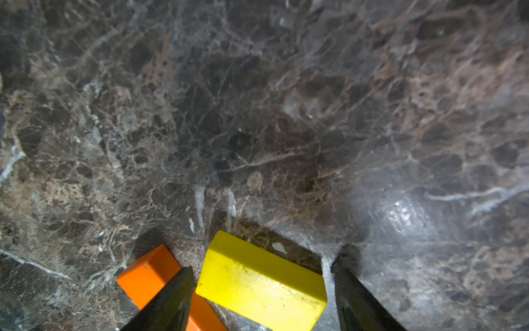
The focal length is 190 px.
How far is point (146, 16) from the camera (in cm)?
7.8
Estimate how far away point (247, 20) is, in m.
0.072
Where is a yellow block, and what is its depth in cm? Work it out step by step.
Pixel: (272, 291)
Edges: (204, 261), (321, 313)
Size in the image = sqrt((321 - 204)^2 + (313 - 261)^2) = 128 px
Physical size ≈ 5.9 cm
Depth = focal length * physical size / size in the image = 190 * 5.9 / 128 = 8.8 cm
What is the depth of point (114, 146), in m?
0.099
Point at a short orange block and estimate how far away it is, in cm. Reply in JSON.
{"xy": [144, 278], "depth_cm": 10.1}
